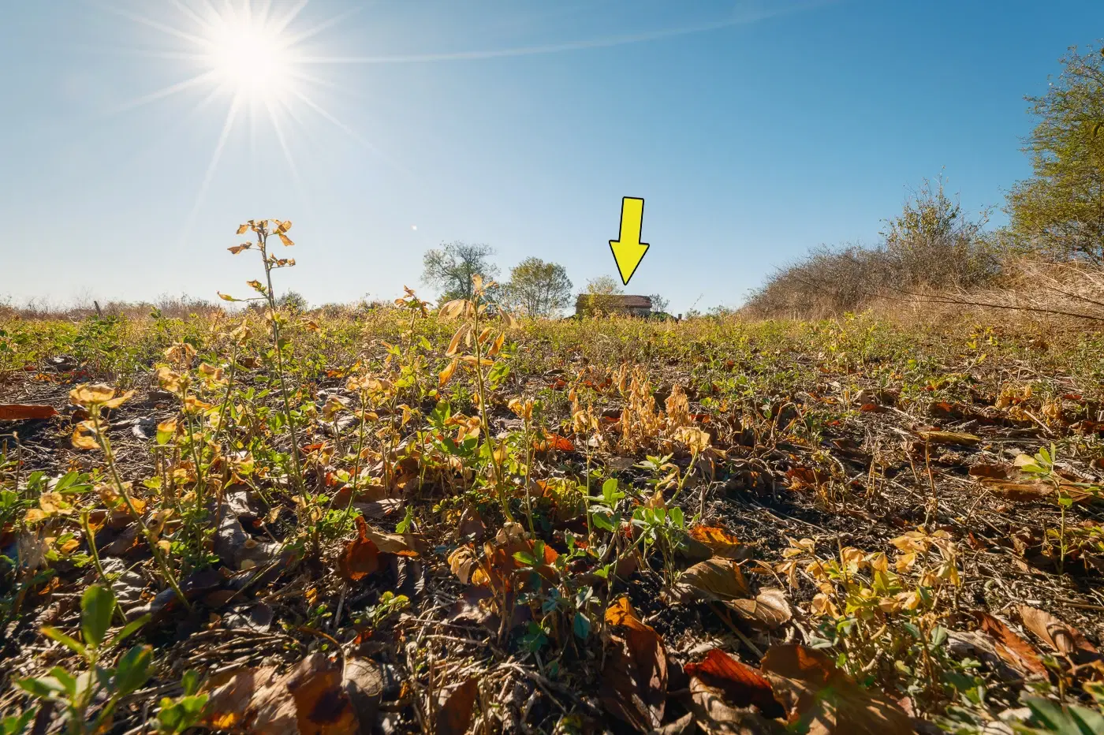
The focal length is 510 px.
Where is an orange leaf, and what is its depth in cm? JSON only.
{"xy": [283, 699], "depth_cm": 35.3}
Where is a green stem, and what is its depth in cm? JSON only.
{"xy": [135, 513], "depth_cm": 42.2}
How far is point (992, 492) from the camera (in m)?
0.63
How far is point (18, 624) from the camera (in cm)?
43.2
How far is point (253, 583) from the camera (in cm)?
48.6
